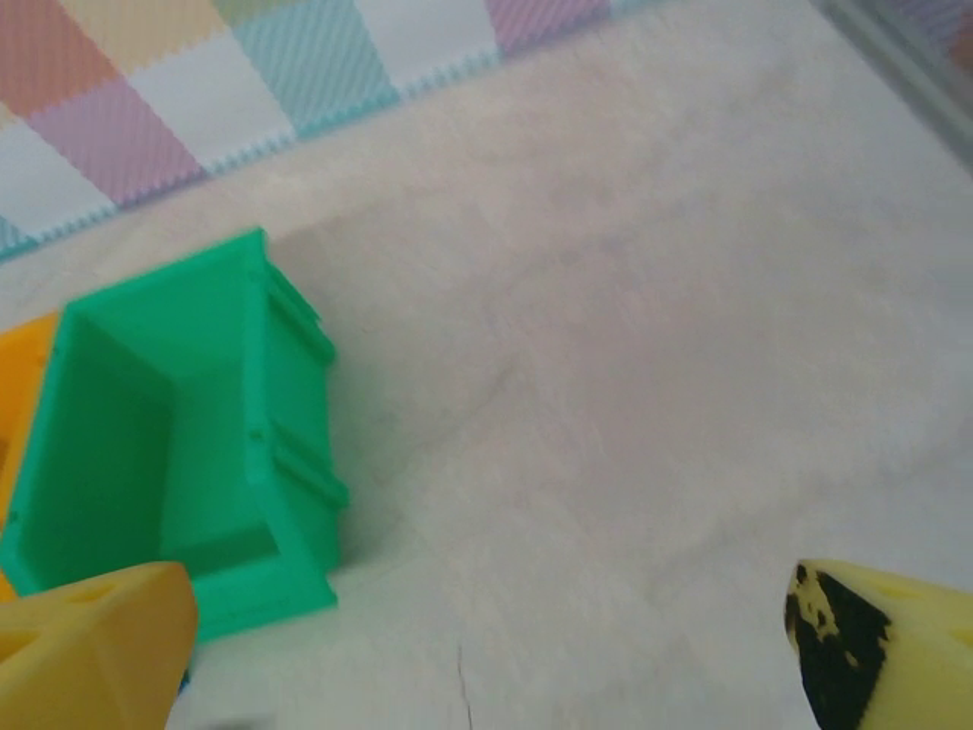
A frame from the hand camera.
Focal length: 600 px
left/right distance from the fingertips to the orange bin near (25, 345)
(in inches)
9.8 inches to the left, roughly.
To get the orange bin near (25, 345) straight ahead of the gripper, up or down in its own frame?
It's down in the gripper's frame.
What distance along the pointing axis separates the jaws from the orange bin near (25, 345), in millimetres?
Close to 225 millimetres.
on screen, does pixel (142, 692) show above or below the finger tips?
Pixel (142, 692) appears below the finger tips in the photo.
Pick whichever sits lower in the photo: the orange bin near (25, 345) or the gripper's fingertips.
In the photo, the gripper's fingertips appear lower than the orange bin near (25, 345).
